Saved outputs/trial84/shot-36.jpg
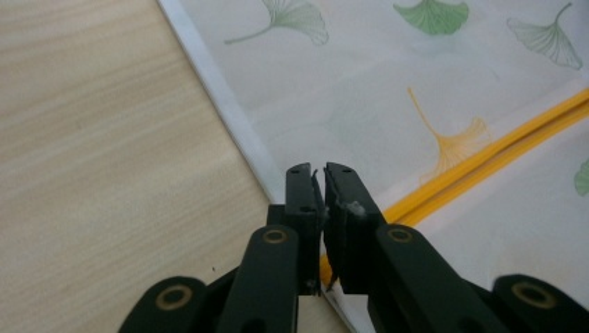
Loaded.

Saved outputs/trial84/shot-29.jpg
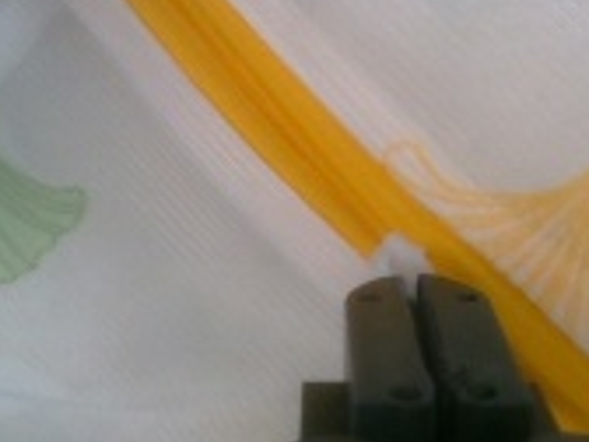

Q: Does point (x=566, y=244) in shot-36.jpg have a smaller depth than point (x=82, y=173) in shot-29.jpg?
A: No.
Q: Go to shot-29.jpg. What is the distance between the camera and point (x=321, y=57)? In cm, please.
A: Roughly 12 cm.
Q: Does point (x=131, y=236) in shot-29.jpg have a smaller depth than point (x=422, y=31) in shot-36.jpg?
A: Yes.
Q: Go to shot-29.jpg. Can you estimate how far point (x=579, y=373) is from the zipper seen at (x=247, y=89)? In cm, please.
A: Roughly 6 cm.
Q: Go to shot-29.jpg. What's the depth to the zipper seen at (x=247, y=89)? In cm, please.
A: Roughly 12 cm.
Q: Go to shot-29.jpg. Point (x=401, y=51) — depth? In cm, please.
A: Roughly 12 cm.
